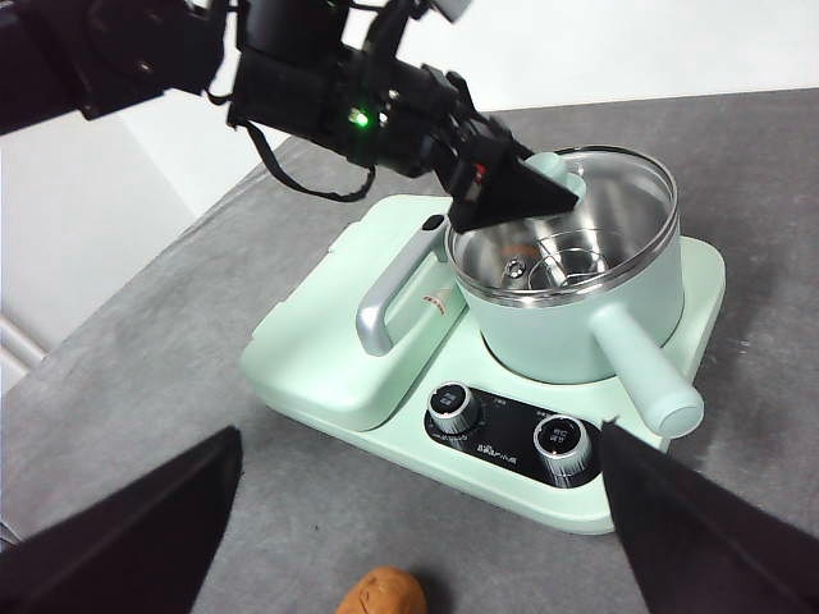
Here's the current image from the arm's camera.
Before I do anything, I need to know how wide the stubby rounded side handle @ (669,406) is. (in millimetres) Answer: 27 mm
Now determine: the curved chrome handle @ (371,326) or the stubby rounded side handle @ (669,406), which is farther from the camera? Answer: the curved chrome handle
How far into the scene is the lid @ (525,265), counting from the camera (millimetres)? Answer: 418 mm
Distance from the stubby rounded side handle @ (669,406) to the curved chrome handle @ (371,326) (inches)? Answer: 8.6 in
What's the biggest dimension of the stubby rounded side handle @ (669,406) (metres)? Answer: 0.086 m
